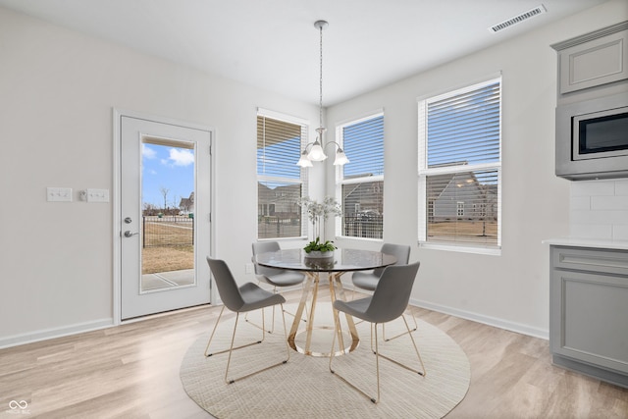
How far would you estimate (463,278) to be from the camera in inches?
139

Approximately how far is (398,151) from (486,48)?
1.44 meters

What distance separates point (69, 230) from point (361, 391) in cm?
301

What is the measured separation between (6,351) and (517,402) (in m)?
3.91

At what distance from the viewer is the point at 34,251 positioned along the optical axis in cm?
284

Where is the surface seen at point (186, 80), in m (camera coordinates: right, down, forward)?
(-1.53, -1.55, 3.76)

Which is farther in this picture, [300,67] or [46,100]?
[300,67]

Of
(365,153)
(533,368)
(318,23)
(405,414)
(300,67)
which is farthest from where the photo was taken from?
(365,153)

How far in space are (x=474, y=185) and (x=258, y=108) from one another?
2.96 metres

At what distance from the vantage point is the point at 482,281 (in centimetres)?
336

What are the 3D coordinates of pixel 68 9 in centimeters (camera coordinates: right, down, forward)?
(-213, -173, 270)

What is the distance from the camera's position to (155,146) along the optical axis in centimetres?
355

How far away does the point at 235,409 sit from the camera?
72.6 inches

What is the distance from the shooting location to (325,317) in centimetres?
349

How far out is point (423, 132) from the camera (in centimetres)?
394

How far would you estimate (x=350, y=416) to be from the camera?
1.79 m

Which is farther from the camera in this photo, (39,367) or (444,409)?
(39,367)

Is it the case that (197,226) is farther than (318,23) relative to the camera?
Yes

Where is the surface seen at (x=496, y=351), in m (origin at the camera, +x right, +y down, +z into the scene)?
(1.53, 1.20, 2.63)

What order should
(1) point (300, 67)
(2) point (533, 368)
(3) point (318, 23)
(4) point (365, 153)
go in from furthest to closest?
(4) point (365, 153), (1) point (300, 67), (3) point (318, 23), (2) point (533, 368)

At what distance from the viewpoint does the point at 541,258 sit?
294cm

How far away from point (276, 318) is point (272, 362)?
1.04m

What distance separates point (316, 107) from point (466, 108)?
2380 millimetres
